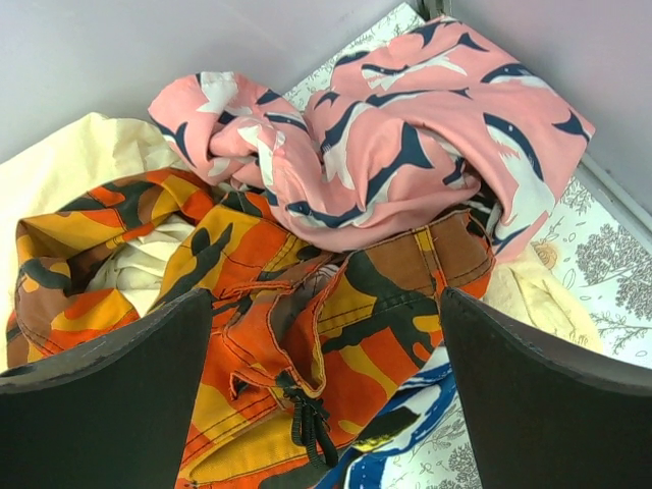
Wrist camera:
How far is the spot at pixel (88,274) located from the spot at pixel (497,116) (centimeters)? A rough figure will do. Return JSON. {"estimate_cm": 37}
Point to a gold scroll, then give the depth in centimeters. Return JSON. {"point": null, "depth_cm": null}
